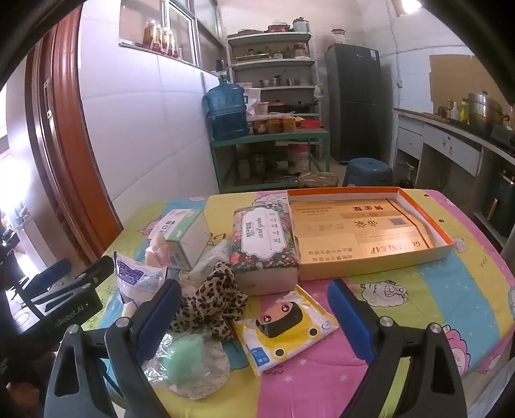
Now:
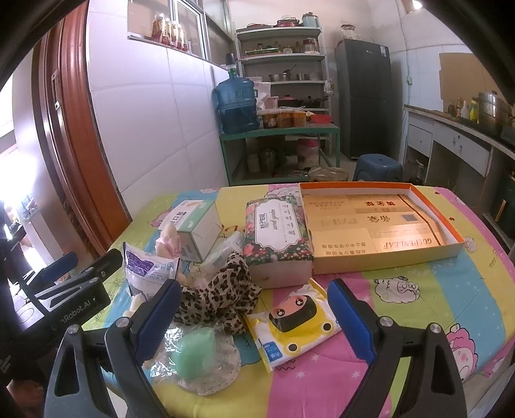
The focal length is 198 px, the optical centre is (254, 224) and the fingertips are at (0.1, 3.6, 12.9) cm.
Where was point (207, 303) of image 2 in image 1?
[194, 310]
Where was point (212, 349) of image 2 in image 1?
[201, 355]
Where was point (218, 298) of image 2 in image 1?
[205, 305]
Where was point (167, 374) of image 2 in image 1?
[158, 379]
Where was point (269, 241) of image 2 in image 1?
[255, 250]
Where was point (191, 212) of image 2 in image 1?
[179, 221]
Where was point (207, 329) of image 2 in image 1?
[196, 336]
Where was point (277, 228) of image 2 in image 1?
[263, 236]
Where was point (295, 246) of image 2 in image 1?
[280, 254]
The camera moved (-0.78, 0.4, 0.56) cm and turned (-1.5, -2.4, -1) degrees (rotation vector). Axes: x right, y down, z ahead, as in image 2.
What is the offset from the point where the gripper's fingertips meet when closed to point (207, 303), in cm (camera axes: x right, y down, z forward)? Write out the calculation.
In image 1: (194, 310)
Lens distortion: too large to triangulate
Estimated depth ≈ 17.8 cm
Right of the camera ≈ -4.6 cm
Down from the camera ≈ 7.7 cm
From the fingertips = (right, down, depth) − fingertips = (-4.6, 7.7, 17.8) − (0.1, 3.6, 12.9) = (-4.7, 4.1, 4.9) cm
Would the fingertips close on that exact spot? no
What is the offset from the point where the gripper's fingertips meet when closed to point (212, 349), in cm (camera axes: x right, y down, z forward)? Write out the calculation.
In image 1: (201, 355)
Lens distortion: too large to triangulate
Estimated depth ≈ 16.1 cm
Right of the camera ≈ -4.1 cm
Down from the camera ≈ 12.2 cm
From the fingertips = (right, down, depth) − fingertips = (-4.1, 12.2, 16.1) − (0.1, 3.6, 12.9) = (-4.2, 8.6, 3.2) cm
Would the fingertips close on that exact spot? no
